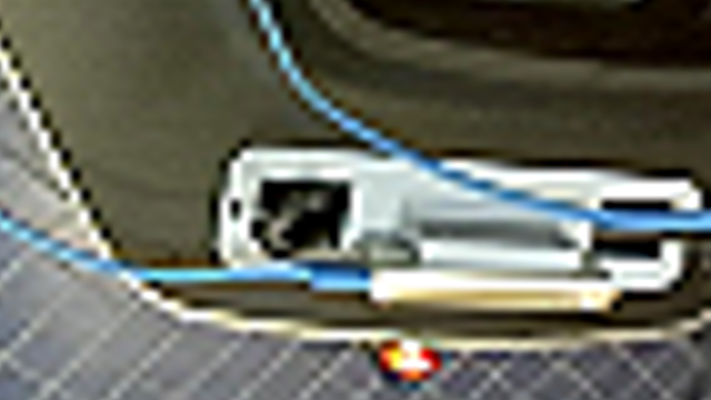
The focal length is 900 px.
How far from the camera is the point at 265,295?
1.241ft

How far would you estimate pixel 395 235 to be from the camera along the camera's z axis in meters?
0.39

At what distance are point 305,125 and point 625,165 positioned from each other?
5.93 inches

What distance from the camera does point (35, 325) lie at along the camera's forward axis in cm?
73.9

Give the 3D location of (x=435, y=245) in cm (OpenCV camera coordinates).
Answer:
(3.1, 1.8, 37.5)

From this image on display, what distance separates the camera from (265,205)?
36.4cm

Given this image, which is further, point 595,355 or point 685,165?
point 595,355

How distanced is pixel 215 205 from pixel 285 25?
0.257 feet

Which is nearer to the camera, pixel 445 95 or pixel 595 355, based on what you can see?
pixel 445 95

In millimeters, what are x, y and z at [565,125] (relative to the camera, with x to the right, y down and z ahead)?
(88, -33, 399)

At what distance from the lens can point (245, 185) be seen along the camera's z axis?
36.0 cm

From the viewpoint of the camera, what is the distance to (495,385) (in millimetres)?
952

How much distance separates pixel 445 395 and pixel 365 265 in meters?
0.59

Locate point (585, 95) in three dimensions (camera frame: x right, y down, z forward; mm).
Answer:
(96, -45, 396)

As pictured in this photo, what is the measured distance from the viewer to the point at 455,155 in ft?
1.27

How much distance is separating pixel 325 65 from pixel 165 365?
1.712ft

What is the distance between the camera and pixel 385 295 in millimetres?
364

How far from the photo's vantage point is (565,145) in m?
0.40

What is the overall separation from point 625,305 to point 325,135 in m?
0.18

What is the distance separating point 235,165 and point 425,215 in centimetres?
8.6

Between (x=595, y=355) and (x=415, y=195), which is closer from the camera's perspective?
(x=415, y=195)
